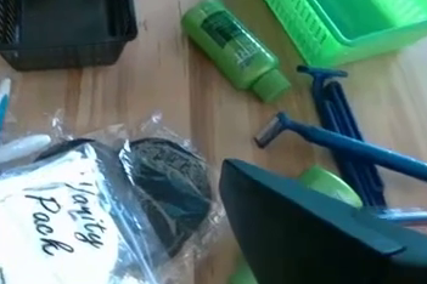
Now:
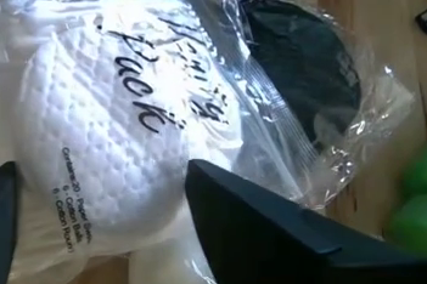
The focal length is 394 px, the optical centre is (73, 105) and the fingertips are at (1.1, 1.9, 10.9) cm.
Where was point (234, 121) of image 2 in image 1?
[109, 242]
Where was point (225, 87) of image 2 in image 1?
[106, 221]
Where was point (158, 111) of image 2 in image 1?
[55, 242]
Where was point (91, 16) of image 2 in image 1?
[22, 188]
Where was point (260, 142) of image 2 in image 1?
[131, 250]
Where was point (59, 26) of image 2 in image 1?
[1, 197]
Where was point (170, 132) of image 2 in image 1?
[62, 255]
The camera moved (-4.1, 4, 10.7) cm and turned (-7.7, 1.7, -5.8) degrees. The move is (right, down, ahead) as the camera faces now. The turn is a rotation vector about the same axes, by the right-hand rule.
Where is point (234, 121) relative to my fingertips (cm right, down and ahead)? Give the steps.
Match in image 1: (109, 242)
Lens distortion: small
Corrected for the turn = (109, 242) rotated by (7.7, -1.7, 5.8) degrees = (85, 187)
Shift in x = 85 - 234 = -149 px
Pixels from centre = 85 - 73 = 12 px
Depth = (focal length · move right - pixels from centre · move ahead) / shift = (394 · (-4.1) - 12 · 10.7) / (-149) = (-1615.4 - 128.4) / (-149) = -1743.8 / (-149) = 11.7 cm
Right of the camera = (x - centre x) · depth / focal length = (234 - 73) · 11.7 / 394 = 4.8 cm
Down from the camera = (y - centre y) · depth / focal length = (121 - 105) · 11.7 / 394 = 0.5 cm
From the fingertips = (right, down, depth) - fingertips = (4.8, 0.5, 11.7) - (1.1, 1.9, 10.9) = (3.7, -1.4, 0.8) cm
Between the fingers? maybe
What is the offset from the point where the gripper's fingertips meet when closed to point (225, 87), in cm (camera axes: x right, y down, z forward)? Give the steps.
Match in image 1: (106, 221)
Lens distortion: small
Corrected for the turn = (106, 221) rotated by (7.7, -1.7, 5.8) degrees = (85, 167)
Shift in x = 85 - 225 = -140 px
Pixels from centre = 85 - 73 = 12 px
Depth = (focal length · move right - pixels from centre · move ahead) / shift = (394 · (-4.1) - 12 · 10.7) / (-140) = (-1615.4 - 128.4) / (-140) = -1743.8 / (-140) = 12.5 cm
Right of the camera = (x - centre x) · depth / focal length = (225 - 73) · 12.5 / 394 = 4.8 cm
Down from the camera = (y - centre y) · depth / focal length = (87 - 105) · 12.5 / 394 = -0.6 cm
From the fingertips = (right, down, depth) - fingertips = (4.8, -0.6, 12.5) - (1.1, 1.9, 10.9) = (3.7, -2.5, 1.6) cm
Between the fingers? no
